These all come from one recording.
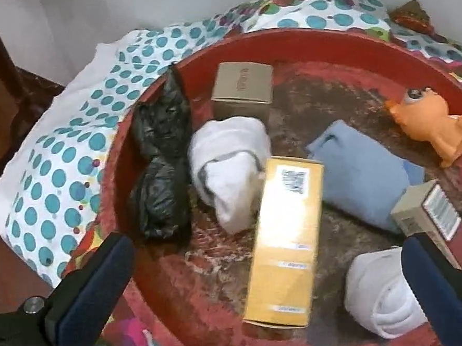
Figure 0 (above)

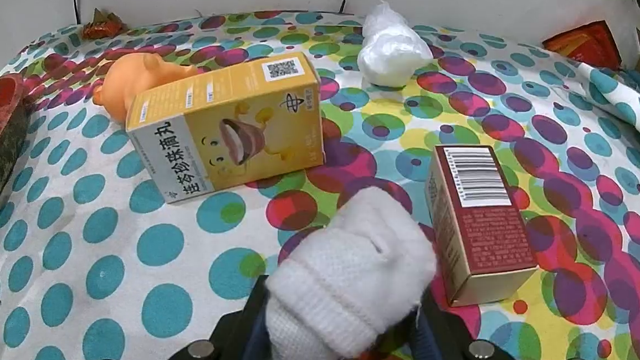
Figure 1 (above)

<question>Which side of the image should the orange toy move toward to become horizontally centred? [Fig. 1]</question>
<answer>Right</answer>
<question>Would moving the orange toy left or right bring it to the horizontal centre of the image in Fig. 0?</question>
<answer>Left</answer>
